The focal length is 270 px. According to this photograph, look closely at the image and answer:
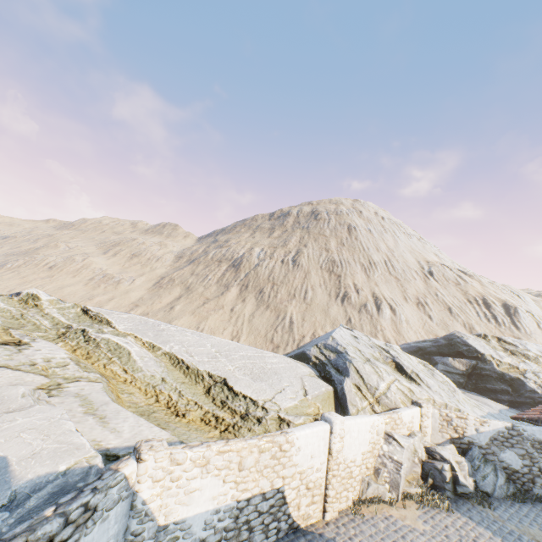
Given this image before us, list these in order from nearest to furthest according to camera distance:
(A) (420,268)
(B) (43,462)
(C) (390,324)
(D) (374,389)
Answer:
(B) (43,462)
(D) (374,389)
(C) (390,324)
(A) (420,268)

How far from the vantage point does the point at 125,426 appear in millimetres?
8188

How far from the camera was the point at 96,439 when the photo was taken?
748 centimetres

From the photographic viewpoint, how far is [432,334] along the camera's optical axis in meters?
43.2

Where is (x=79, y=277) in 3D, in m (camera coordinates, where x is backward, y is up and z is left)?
(-61.09, -1.43, 43.24)

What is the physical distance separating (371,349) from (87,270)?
67384mm

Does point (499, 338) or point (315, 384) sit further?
point (499, 338)

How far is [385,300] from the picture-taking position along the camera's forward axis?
49.0 meters

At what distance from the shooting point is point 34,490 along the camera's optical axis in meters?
5.17

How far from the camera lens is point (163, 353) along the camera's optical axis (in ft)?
40.3

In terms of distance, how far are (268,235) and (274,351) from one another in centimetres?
4455

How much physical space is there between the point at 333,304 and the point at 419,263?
30721mm

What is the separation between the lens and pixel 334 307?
156ft

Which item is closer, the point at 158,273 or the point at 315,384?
the point at 315,384

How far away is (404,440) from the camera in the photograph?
1162 cm

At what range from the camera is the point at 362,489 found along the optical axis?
10.5m

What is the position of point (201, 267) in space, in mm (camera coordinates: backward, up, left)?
(-66125, 930, 16841)

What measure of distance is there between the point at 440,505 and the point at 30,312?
1903 cm

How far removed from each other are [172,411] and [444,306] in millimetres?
53552

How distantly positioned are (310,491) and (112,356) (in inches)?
357

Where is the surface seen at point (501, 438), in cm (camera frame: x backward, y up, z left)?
(-1281, -791, -1091)

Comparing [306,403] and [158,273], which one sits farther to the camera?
[158,273]

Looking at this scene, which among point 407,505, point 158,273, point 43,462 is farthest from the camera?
point 158,273
